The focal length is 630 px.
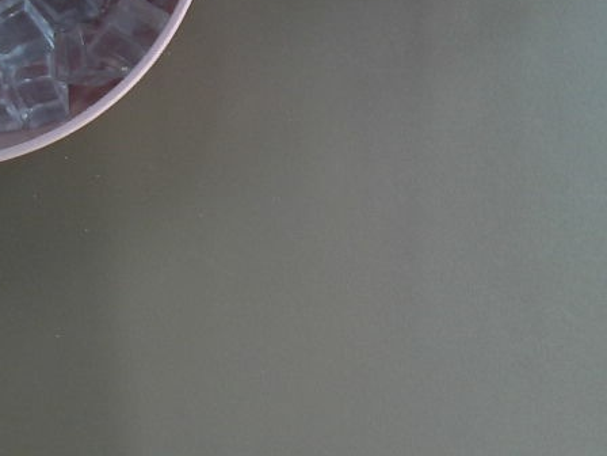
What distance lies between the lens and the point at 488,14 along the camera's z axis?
32.1 centimetres

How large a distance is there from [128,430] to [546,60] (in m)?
0.285

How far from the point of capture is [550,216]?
1.097 feet

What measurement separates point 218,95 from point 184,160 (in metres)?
0.036

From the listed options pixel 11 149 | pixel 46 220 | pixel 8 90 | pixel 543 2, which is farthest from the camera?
pixel 543 2

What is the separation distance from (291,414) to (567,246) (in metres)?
0.168

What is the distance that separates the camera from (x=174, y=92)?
30.3 cm

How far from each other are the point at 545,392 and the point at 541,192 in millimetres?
106

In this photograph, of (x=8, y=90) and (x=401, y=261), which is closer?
(x=8, y=90)

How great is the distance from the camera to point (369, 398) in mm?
330

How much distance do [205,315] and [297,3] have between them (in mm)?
162

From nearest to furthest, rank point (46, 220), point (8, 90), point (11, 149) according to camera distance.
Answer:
point (11, 149)
point (8, 90)
point (46, 220)

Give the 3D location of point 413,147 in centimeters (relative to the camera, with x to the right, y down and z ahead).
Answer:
(5.6, -4.1, 32.2)

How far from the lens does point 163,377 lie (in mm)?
315

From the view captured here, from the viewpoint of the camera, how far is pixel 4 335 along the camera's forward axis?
303 mm

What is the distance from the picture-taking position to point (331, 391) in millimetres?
327

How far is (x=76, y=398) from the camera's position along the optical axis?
31.0 centimetres

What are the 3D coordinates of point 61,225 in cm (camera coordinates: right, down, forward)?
(-11.9, -0.1, 30.2)

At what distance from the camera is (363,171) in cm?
31.9

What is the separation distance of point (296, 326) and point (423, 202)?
0.297 feet

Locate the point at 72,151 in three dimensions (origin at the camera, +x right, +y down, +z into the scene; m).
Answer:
(-0.113, -0.038, 0.300)

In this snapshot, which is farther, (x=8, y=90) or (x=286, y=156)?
(x=286, y=156)

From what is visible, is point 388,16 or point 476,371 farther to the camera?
point 476,371
